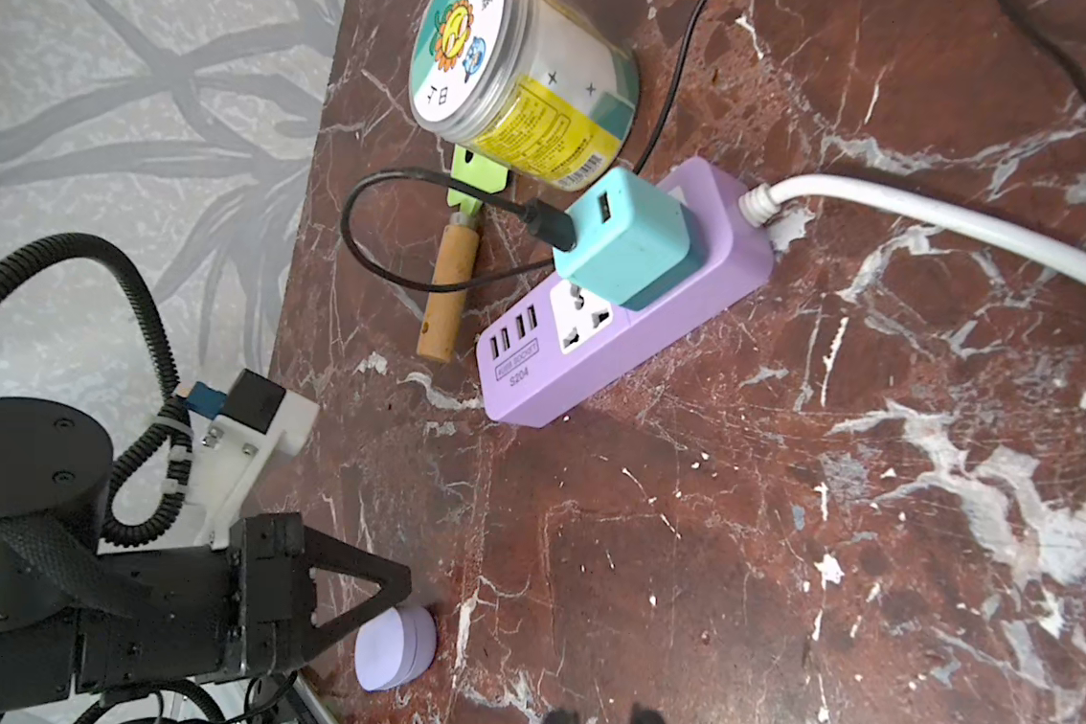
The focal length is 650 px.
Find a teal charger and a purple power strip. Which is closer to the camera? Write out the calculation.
Teal charger: pixel (634, 255), depth: about 23.5 cm
Purple power strip: pixel (564, 343), depth: about 30.3 cm
Comparison: 23.5 < 30.3
Closer to the camera: teal charger
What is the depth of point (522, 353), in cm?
32.4
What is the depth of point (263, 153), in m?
0.676
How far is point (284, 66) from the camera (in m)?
0.678
